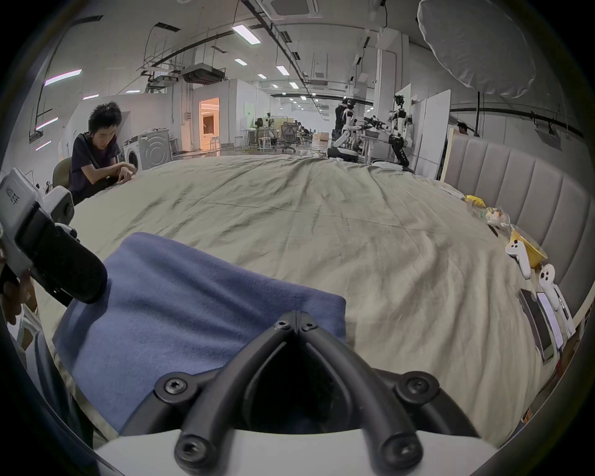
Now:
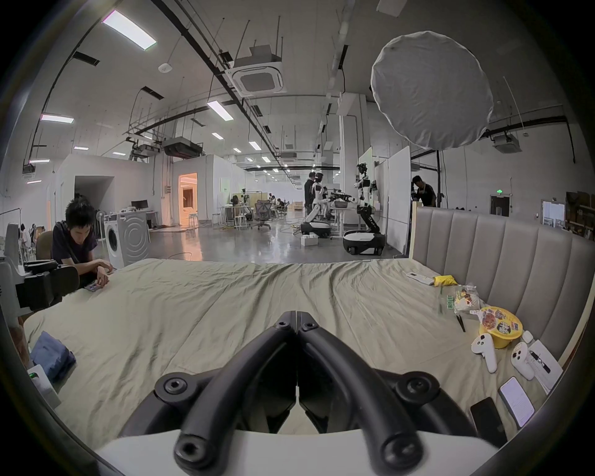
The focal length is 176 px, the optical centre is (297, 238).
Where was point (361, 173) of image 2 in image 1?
[398, 104]
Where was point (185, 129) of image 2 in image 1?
[206, 56]
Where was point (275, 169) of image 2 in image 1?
[303, 97]
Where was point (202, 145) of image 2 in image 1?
[224, 71]
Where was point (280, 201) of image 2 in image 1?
[305, 129]
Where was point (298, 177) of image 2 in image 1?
[327, 107]
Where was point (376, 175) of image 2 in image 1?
[412, 113]
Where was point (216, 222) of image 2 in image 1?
[238, 145]
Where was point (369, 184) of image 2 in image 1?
[405, 116]
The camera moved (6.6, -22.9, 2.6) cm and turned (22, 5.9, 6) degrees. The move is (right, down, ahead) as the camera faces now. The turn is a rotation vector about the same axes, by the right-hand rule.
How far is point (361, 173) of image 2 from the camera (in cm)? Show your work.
Match in image 1: (398, 104)
Lens distortion: too large to triangulate
Depth: about 270.9 cm
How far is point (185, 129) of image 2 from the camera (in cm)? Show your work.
Match in image 1: (206, 56)
Lens distortion: too large to triangulate
Depth: about 527.4 cm
